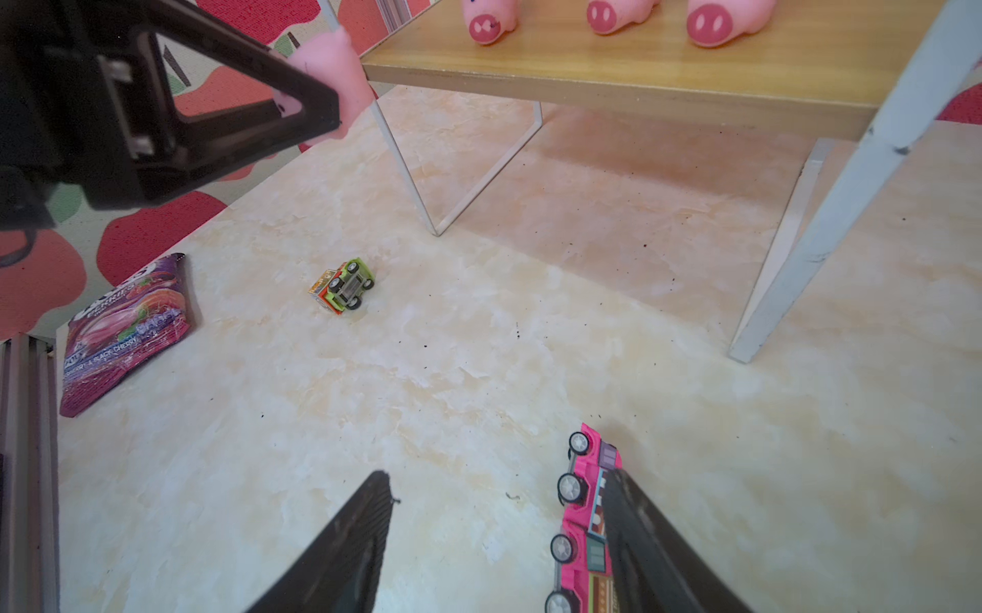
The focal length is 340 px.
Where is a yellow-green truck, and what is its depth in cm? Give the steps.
Pixel: (344, 285)
Opposite edges: (327, 307), (363, 262)
Size in pixels = √((363 − 327)² + (307 − 262)²) = 58 px
True size ≈ 5.3 cm
Distance = focal length × true size / size in pixels = 340 × 5.3 / 58 = 31.1 cm
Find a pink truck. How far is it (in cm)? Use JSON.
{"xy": [582, 510], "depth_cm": 17.7}
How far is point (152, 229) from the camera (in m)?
0.52
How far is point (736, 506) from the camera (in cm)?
18.4
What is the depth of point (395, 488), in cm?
23.3
